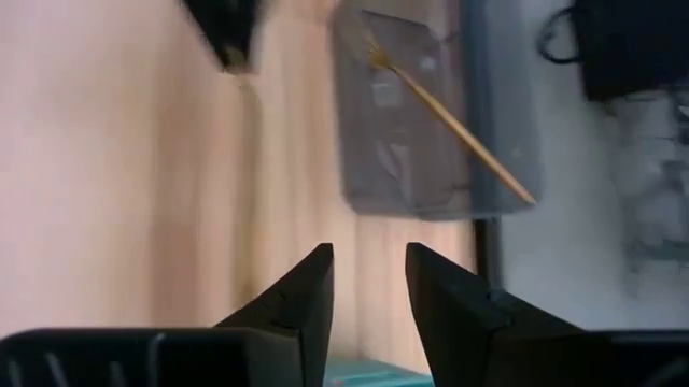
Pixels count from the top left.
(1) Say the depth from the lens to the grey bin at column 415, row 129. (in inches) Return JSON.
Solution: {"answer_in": 12.5}
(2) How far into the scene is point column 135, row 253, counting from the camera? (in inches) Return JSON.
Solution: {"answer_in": 8.1}
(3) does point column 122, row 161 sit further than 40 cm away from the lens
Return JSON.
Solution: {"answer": false}
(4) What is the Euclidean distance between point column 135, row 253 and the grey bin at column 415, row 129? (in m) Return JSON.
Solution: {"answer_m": 0.239}
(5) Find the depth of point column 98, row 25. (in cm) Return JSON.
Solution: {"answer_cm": 20.8}
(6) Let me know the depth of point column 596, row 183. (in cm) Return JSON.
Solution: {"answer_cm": 191.1}
